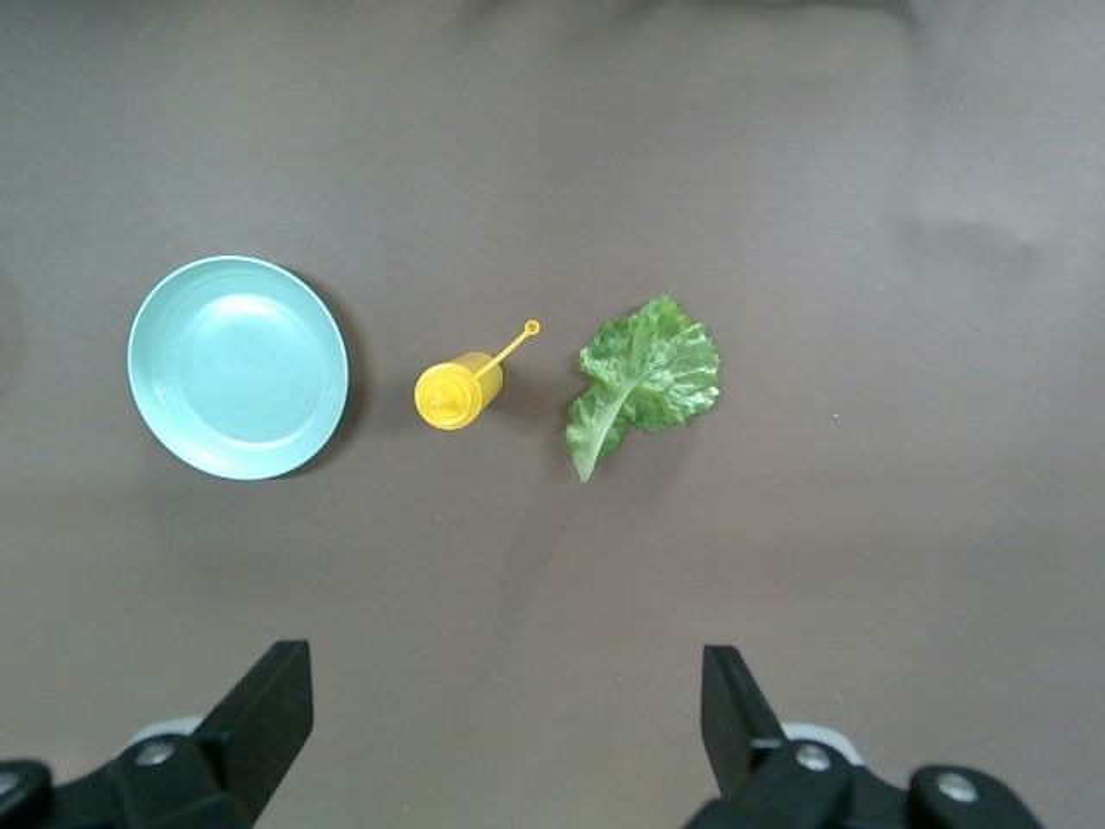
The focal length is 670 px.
The z-distance from the camera to the mint green plate is 61 cm.
Width-wise, the mint green plate comes in at 20 cm.
distance from the mint green plate at (x=235, y=354) to the green lettuce leaf at (x=653, y=361) is roughly 38 cm
